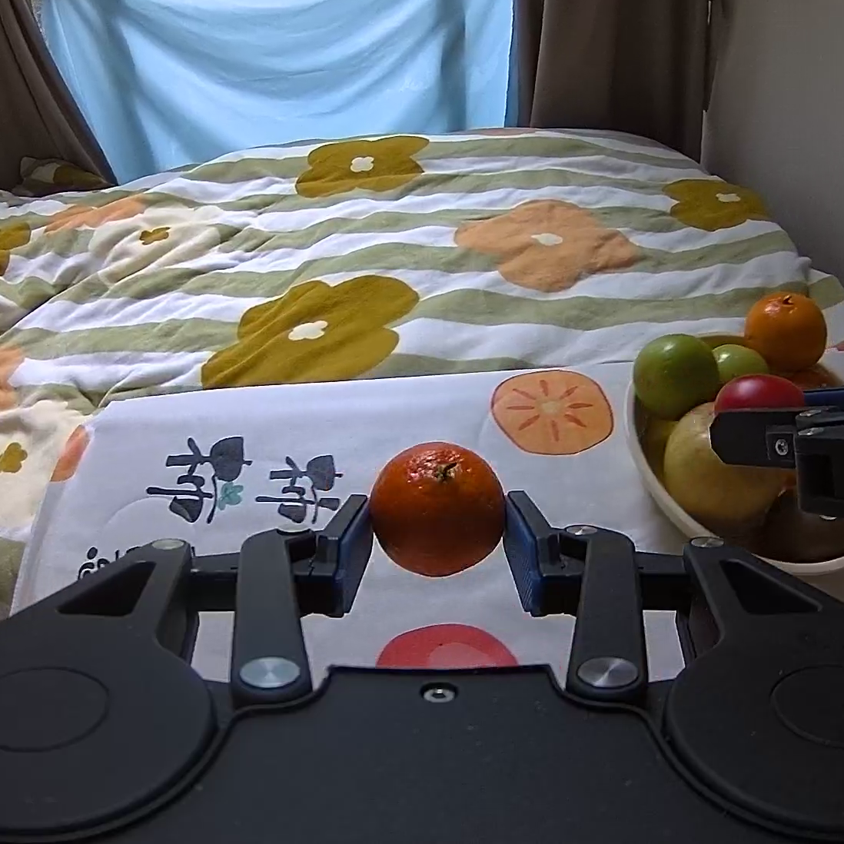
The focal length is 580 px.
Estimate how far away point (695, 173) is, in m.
1.11
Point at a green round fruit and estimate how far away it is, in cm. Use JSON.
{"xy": [672, 370], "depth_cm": 30.8}
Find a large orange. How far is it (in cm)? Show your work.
Location: (438, 502)
Endpoints: (377, 538), (496, 478)
Apparent span = √((496 - 377)² + (538 - 478)²) = 133 px
Physical span ≈ 3.3 cm
Depth = focal length · physical span / apparent span = 580 · 3.3 / 133 = 14.4 cm
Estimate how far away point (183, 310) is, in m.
0.80
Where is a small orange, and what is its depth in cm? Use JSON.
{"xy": [784, 325], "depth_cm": 32.5}
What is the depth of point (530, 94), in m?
1.38
